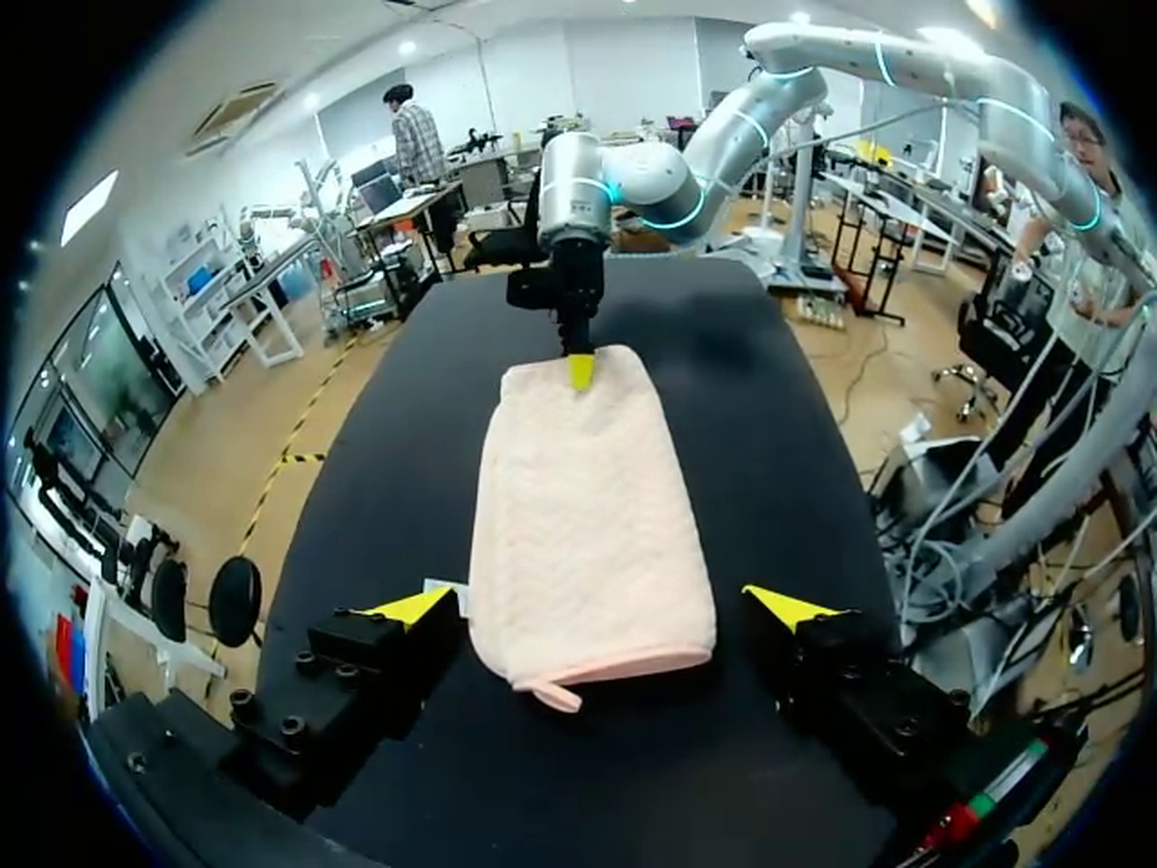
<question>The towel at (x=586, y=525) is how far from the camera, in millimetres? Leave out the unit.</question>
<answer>331</answer>
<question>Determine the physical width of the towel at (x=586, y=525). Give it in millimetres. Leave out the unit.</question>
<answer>205</answer>
